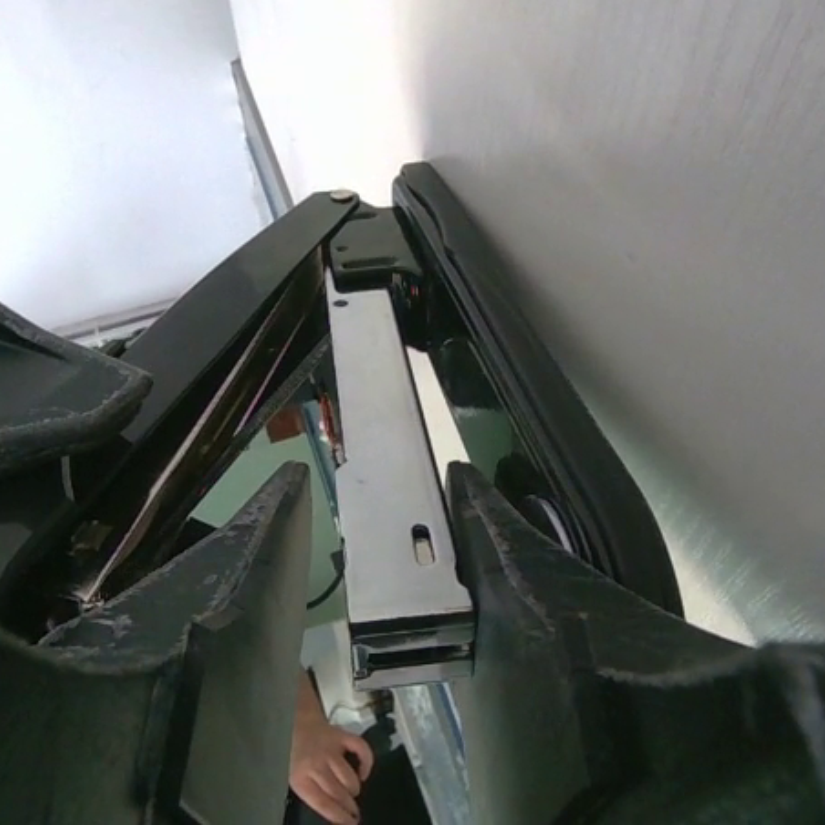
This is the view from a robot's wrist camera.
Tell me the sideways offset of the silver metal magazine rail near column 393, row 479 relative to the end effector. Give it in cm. right 0.3 cm
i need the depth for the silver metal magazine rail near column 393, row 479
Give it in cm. 12.8 cm
